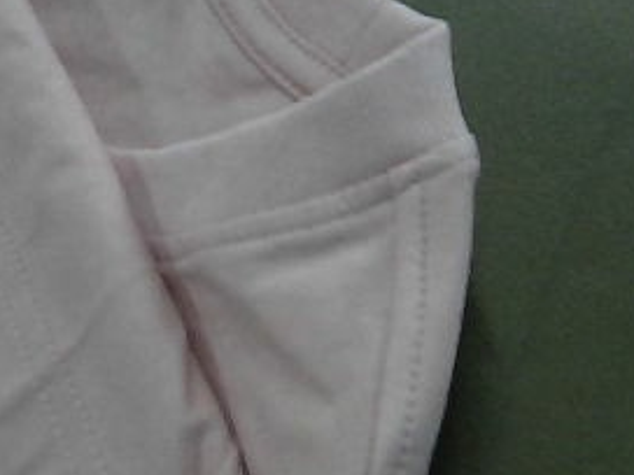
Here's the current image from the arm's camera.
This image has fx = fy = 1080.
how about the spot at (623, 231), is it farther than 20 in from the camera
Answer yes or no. no
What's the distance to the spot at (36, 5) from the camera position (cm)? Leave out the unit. 21.1
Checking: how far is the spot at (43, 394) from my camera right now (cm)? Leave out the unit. 20.3
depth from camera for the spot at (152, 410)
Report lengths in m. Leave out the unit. 0.195
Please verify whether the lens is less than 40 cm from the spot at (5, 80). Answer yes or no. yes
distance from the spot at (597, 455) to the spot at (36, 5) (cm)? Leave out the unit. 13.7
